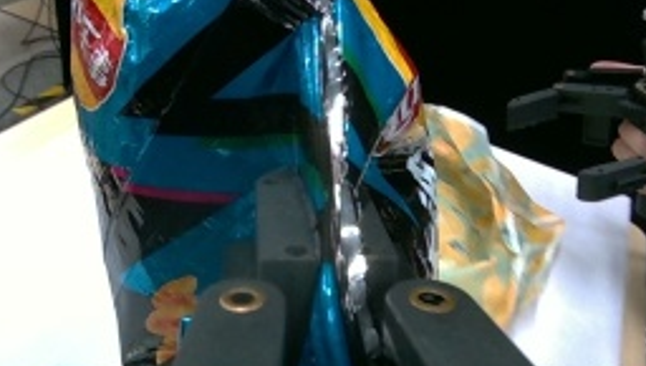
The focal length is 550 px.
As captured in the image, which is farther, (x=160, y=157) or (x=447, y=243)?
(x=447, y=243)

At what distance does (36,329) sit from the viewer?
34.1 centimetres

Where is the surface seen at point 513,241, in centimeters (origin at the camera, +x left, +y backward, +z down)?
(-13.3, -40.7, 4.1)

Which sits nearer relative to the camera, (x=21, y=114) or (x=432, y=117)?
(x=432, y=117)

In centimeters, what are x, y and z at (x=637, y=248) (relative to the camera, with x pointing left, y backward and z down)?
(-28.7, -54.5, 6.0)

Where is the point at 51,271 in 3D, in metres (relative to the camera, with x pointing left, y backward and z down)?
(0.199, -0.379, 0.065)

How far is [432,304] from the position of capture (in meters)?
0.075

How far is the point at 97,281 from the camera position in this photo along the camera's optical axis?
0.382 metres

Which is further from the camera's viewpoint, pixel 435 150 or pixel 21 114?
pixel 21 114

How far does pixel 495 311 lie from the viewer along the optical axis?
0.360m

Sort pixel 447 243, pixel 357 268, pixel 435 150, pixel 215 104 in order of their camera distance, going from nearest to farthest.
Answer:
1. pixel 357 268
2. pixel 215 104
3. pixel 447 243
4. pixel 435 150

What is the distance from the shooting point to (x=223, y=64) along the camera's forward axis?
0.107m

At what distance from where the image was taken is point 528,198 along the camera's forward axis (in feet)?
1.692

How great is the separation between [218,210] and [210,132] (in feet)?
0.072

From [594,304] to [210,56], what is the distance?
454 millimetres

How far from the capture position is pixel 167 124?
11.6cm

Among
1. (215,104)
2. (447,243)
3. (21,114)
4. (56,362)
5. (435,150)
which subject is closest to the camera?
(215,104)

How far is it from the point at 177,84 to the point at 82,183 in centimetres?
39.2

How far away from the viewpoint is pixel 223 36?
4.09 inches

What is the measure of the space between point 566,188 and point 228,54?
55.7 centimetres

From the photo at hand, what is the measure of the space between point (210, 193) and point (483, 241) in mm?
349

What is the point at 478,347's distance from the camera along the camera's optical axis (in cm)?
6.6
